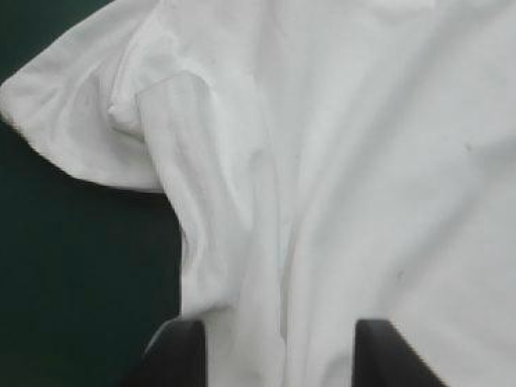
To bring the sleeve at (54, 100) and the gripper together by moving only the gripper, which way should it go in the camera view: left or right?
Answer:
Left.
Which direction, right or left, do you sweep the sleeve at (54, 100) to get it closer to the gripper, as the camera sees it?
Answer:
Right.
